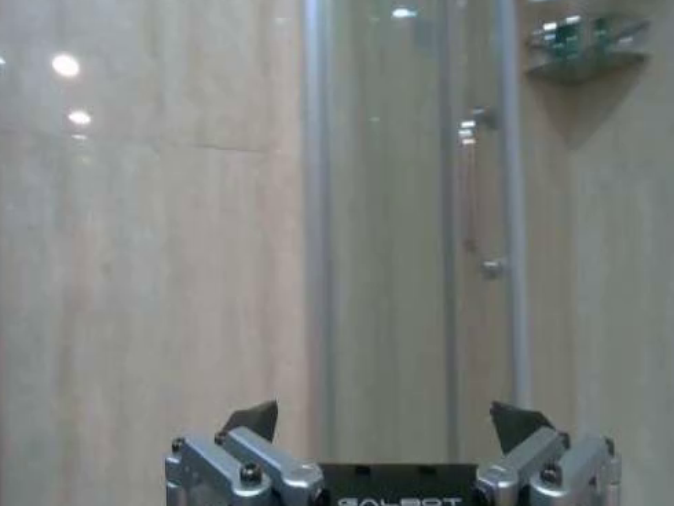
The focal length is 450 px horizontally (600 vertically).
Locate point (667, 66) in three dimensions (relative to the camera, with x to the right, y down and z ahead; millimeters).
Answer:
(788, -333, 1025)

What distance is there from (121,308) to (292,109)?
0.41m

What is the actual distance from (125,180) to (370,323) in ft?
1.49

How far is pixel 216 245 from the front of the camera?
82.0 cm

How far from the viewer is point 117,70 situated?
772 millimetres

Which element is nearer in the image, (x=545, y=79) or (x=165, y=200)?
(x=165, y=200)

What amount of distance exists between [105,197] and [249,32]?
13.42 inches

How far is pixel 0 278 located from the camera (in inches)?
26.81

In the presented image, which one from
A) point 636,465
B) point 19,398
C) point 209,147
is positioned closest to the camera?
point 19,398

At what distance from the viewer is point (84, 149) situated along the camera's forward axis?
0.75 m

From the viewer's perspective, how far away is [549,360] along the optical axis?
110.7 centimetres

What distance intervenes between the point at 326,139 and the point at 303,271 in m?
0.20

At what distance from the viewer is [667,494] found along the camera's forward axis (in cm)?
102.9

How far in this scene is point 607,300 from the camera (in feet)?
3.80

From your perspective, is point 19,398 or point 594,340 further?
point 594,340

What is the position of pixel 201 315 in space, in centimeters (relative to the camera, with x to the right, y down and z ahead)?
(-23.7, 8.3, 80.4)

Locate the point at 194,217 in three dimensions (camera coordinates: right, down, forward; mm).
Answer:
(-249, -47, 807)

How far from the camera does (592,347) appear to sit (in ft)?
3.86

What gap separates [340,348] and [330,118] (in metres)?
0.34

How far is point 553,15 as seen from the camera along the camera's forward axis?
42.33 inches

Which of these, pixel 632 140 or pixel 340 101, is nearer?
pixel 340 101

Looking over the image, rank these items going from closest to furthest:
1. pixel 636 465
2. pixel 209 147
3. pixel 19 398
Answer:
1. pixel 19 398
2. pixel 209 147
3. pixel 636 465

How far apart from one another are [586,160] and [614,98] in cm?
13.4
